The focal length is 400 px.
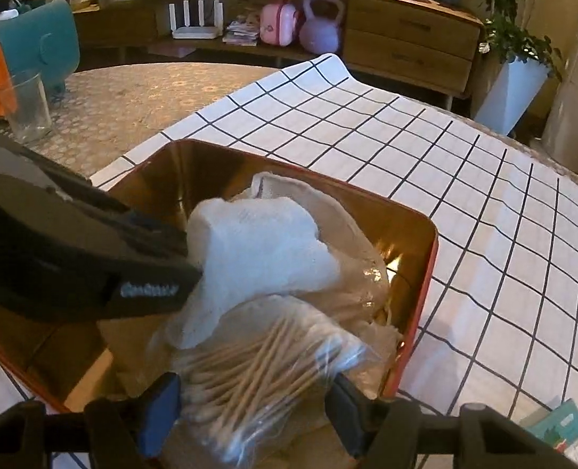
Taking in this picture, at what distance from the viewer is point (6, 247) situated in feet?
0.256

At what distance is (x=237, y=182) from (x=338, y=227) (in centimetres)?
7.5

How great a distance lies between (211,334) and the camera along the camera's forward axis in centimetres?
14.3

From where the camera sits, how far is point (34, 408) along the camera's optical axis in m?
0.071

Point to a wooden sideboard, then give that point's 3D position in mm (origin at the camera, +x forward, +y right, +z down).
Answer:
[407,38], at (1335, 457, -753)

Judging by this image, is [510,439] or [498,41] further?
[498,41]

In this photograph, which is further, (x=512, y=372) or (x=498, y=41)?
(x=498, y=41)

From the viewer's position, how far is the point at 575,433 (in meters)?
0.164

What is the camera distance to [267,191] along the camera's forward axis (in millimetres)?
252

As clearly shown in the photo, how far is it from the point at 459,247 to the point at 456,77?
1352 mm

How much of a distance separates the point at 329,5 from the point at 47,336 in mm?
1576

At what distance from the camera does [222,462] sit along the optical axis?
0.373 ft

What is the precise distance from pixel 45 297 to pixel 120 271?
0.073 feet

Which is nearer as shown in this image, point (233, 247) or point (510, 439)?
point (510, 439)

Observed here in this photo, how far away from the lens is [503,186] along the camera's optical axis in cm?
37.3

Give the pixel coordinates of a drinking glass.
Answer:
(26, 104)

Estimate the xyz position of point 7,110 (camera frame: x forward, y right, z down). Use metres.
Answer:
(0.352, -0.310, -0.154)

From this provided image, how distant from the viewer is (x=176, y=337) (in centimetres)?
14.4

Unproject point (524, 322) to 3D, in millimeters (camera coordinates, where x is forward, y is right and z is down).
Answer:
(249, 174, 57)
